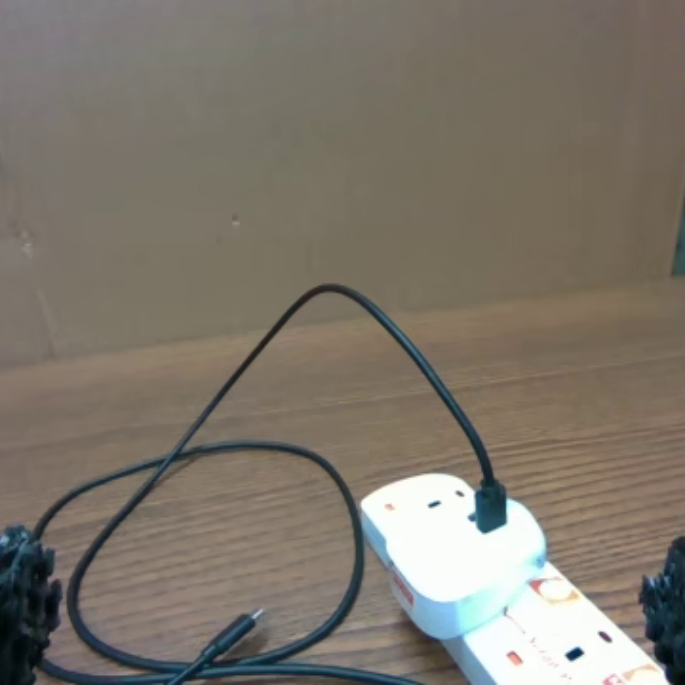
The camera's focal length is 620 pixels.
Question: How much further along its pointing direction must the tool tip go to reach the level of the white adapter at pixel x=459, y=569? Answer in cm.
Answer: 12.7

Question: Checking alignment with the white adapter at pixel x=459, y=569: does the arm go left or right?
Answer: right

